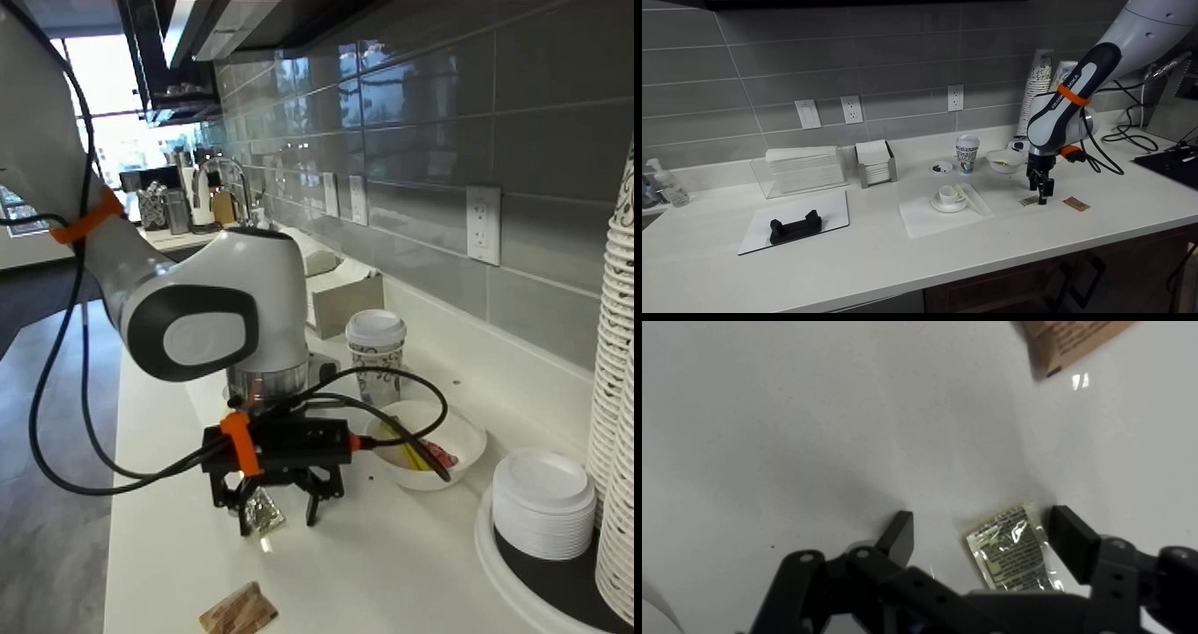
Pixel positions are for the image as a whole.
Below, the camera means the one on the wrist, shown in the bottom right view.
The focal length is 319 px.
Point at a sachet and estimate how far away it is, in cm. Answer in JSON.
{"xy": [1012, 557], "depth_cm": 16.8}
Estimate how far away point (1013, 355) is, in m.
0.144
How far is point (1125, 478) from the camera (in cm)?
16.5
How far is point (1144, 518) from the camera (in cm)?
17.3
